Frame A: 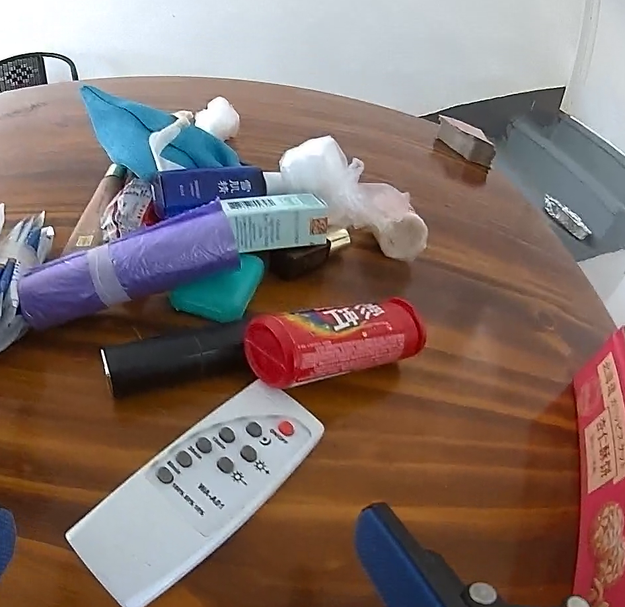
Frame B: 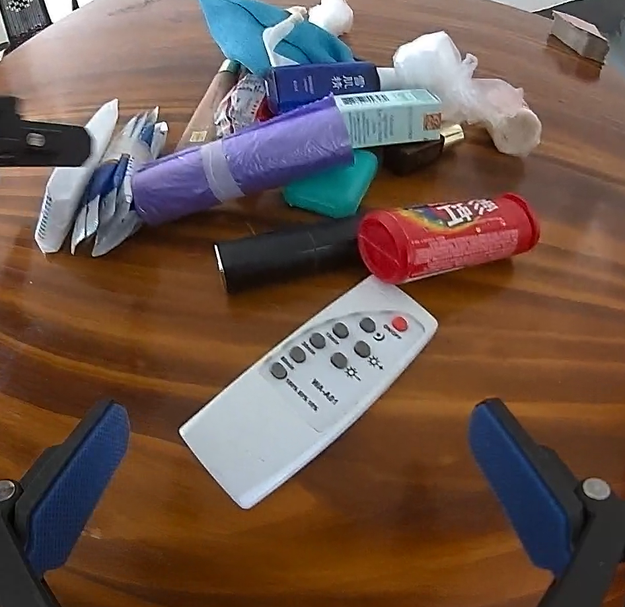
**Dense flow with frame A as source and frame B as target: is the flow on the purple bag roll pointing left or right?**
right

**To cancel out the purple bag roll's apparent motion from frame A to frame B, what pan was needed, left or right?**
right

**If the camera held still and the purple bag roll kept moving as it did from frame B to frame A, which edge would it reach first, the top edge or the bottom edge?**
the bottom edge

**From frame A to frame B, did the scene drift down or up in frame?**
up

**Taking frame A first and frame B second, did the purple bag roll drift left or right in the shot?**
right

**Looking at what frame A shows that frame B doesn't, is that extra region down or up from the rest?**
up

